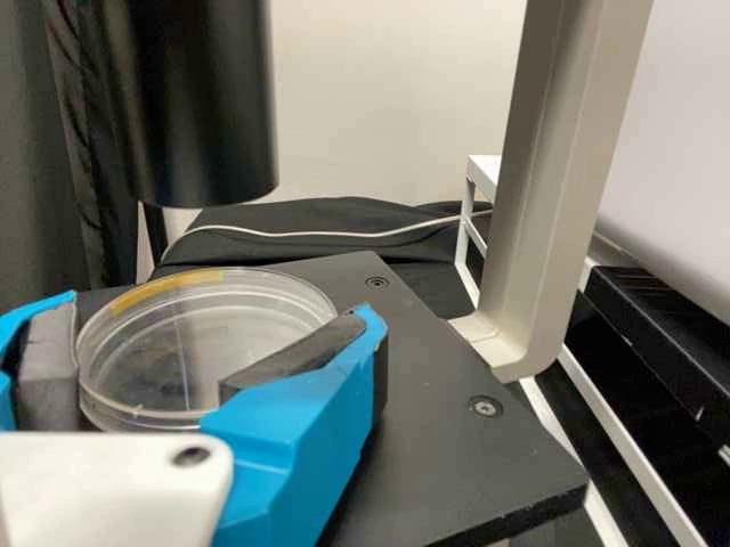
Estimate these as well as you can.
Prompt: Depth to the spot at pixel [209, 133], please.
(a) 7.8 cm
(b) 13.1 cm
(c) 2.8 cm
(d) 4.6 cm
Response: (b) 13.1 cm

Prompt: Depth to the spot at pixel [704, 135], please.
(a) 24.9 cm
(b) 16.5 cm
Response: (a) 24.9 cm

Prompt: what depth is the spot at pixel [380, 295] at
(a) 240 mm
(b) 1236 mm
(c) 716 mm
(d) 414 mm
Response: (a) 240 mm

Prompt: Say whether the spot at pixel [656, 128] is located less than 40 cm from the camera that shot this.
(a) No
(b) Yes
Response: (b) Yes

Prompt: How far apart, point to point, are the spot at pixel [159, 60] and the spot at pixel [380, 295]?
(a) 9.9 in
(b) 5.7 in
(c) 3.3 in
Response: (b) 5.7 in

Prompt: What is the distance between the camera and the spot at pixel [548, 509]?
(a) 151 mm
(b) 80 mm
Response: (a) 151 mm

